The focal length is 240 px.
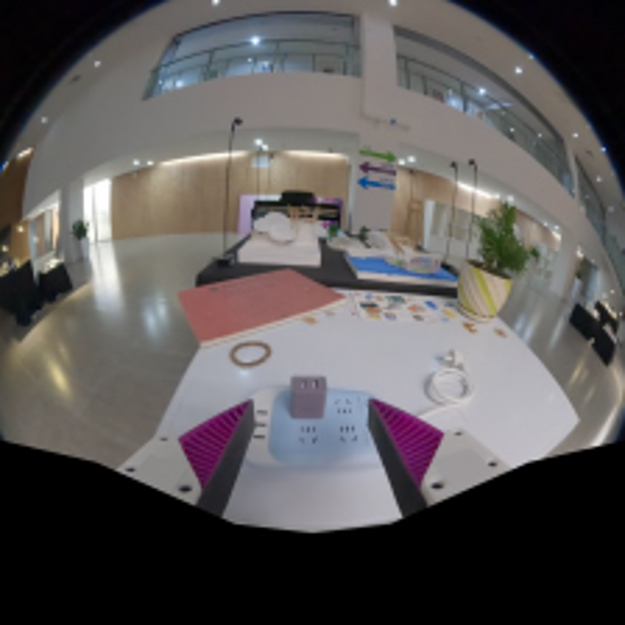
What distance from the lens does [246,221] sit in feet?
17.552

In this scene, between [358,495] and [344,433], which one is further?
[344,433]

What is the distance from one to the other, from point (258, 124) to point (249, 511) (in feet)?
13.046

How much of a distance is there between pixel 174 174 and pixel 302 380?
21.396 feet

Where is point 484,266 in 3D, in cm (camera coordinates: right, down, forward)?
(51.9, -13.7, 59.6)

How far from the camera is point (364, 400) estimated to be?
0.296m

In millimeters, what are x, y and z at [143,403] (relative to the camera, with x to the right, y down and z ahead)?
(-998, 540, 1099)

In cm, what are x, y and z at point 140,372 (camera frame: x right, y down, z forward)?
(-117.2, 41.5, 131.6)

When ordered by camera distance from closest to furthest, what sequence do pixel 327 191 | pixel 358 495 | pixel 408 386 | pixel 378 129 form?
1. pixel 358 495
2. pixel 408 386
3. pixel 378 129
4. pixel 327 191

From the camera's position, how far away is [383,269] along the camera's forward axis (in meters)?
0.914

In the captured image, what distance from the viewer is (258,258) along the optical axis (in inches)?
38.19

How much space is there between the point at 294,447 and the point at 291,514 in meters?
0.078

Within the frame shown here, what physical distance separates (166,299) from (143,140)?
10.850 feet

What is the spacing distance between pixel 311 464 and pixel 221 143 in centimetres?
504.8

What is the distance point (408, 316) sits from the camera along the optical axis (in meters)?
0.588

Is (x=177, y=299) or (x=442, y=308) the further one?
(x=177, y=299)

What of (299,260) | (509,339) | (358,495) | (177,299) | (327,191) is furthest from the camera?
(327,191)

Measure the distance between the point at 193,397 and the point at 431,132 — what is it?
4200 mm

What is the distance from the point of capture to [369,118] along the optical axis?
8.625 feet

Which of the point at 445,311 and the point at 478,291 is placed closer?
the point at 478,291

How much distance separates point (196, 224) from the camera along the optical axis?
524.7 centimetres

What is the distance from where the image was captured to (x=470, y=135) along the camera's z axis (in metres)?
2.493

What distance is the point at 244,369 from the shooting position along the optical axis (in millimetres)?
376
